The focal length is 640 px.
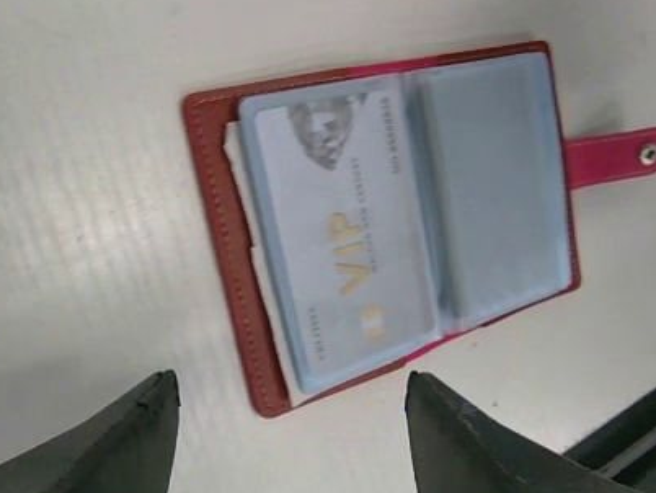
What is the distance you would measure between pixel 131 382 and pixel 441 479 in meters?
0.105

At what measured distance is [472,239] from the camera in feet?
0.793

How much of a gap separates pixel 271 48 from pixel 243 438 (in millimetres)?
124

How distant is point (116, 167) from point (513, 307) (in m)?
0.161

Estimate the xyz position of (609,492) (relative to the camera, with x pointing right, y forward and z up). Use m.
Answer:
(0.035, 0.078, -0.030)

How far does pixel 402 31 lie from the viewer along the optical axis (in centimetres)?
23.6

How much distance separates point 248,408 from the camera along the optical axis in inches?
7.96

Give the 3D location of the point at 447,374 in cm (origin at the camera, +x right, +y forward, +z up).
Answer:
(4.7, 25.0, -5.1)

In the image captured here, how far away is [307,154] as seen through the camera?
0.682ft

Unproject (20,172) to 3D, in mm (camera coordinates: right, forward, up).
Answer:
(-80, 166, 19)

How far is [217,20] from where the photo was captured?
197 mm

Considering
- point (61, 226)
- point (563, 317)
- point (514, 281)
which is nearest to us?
point (61, 226)

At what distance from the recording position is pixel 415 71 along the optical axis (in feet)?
0.764

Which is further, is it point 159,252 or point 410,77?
point 410,77

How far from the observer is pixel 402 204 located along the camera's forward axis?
22.5 centimetres

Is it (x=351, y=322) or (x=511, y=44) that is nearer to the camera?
(x=351, y=322)

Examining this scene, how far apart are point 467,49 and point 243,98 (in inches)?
3.94

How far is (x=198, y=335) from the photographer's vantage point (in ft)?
0.632

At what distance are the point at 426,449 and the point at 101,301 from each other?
0.102 m

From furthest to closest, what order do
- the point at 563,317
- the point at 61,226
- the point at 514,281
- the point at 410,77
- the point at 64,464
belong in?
the point at 563,317 > the point at 514,281 > the point at 410,77 > the point at 61,226 > the point at 64,464

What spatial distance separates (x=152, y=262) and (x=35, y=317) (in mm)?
36

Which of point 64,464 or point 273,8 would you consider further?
point 273,8

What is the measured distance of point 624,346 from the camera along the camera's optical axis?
0.315 m
